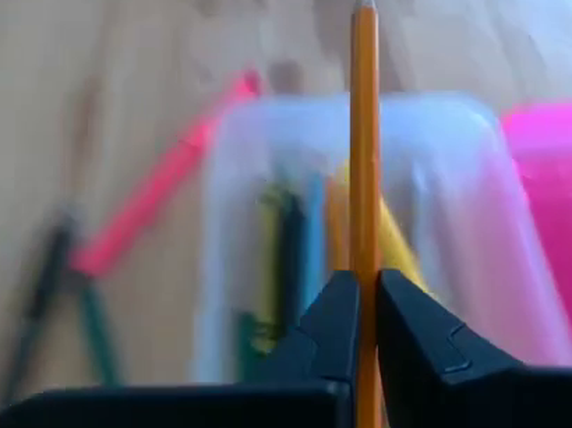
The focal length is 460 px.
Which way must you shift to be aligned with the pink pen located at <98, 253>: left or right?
left
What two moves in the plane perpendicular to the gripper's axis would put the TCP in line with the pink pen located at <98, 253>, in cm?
left: 10.8; down: 3.1
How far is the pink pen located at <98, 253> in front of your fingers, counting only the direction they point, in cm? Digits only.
8.4
